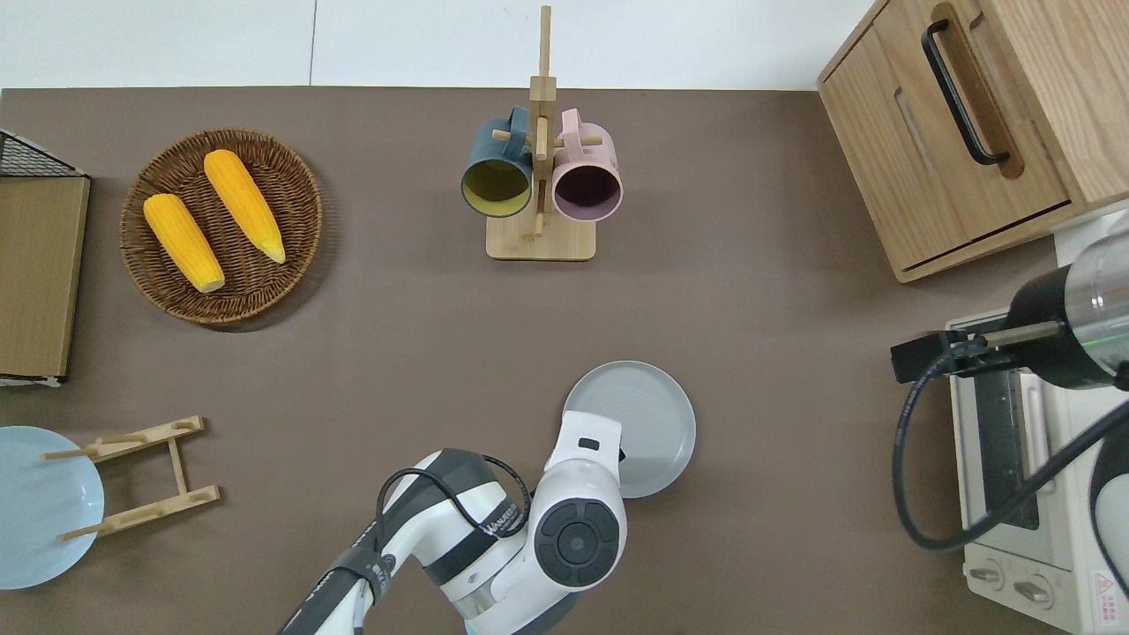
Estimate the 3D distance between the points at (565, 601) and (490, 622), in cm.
6.5
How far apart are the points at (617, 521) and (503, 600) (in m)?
0.118
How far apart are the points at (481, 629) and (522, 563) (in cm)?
7.9
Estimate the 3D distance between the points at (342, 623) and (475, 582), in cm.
12.2
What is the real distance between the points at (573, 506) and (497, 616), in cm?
11.8
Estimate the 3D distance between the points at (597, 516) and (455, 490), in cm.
12.6
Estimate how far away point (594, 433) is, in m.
0.641
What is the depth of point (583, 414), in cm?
65.1
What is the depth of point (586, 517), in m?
0.491
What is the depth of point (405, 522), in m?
0.498
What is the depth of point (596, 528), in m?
0.490
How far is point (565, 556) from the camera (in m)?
0.483
